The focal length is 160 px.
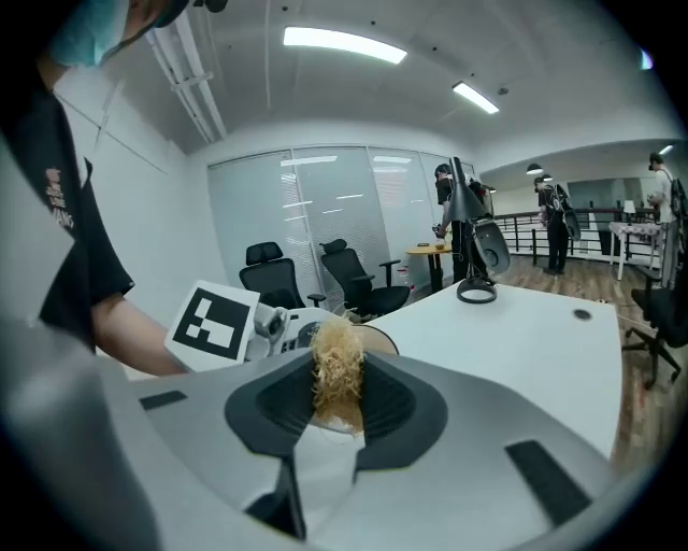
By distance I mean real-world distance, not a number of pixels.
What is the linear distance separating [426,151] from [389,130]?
2.692ft

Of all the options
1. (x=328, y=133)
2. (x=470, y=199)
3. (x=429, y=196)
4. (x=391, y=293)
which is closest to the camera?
(x=470, y=199)

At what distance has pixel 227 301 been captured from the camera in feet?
0.407

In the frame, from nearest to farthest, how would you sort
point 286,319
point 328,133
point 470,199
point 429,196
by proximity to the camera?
point 286,319, point 470,199, point 328,133, point 429,196

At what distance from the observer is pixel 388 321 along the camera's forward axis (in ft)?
1.667

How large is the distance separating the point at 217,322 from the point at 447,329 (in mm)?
487

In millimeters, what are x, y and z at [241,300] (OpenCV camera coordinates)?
(-92, 27, 133)

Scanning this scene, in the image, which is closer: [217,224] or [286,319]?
[286,319]

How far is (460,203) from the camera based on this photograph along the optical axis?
44.7cm

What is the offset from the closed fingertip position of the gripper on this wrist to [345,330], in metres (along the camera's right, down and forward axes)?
(0.009, -0.015, -0.007)

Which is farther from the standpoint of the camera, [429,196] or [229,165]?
[429,196]

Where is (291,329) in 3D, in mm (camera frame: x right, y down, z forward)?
(-56, 66, 170)

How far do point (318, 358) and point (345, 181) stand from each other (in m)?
2.400

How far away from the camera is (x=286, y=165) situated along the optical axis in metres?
1.870

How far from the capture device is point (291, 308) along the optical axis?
5.178ft

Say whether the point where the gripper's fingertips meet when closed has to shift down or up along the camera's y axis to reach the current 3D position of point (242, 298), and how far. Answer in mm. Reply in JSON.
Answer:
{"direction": "up", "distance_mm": 27}

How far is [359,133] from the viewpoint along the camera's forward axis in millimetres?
2060

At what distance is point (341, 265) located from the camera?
1751mm

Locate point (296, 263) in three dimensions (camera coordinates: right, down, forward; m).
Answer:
(-0.604, -0.098, 2.062)

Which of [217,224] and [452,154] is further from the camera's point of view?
[452,154]

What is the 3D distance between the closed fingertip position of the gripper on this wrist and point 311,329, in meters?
0.082

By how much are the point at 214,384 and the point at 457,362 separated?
15.66 inches

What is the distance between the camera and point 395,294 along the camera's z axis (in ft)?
4.914

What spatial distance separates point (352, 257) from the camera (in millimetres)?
1917

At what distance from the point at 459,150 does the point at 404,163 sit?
189.0 centimetres

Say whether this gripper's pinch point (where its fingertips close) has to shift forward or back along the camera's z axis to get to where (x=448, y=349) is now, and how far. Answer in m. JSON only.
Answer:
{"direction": "forward", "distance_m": 0.209}

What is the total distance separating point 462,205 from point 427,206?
2547 mm
